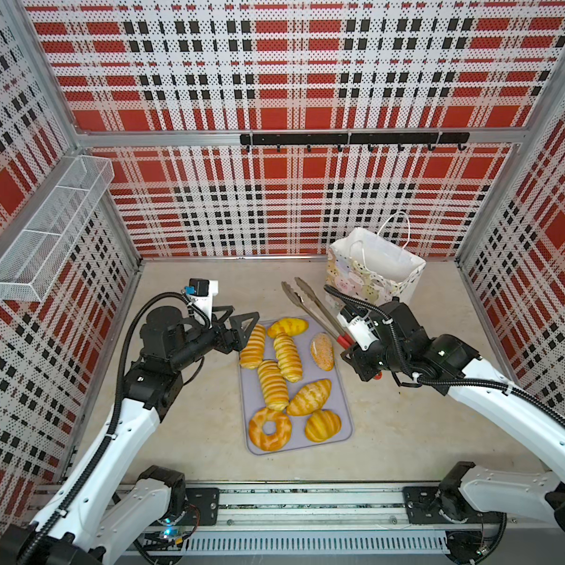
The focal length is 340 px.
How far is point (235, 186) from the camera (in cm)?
105.6
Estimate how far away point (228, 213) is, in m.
1.14
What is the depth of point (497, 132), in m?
0.90
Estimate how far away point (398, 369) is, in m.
0.60
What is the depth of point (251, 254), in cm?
128.1
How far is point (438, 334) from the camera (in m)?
1.04
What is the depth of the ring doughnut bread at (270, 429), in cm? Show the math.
Actual size ≈ 10.5 cm
Edges: (248, 429), (291, 429)
Size in the image = 291 − 248 = 43 px
Distance = focal length × actual size ÷ size in the image = 340 × 10.5 ÷ 43 = 83.0 cm
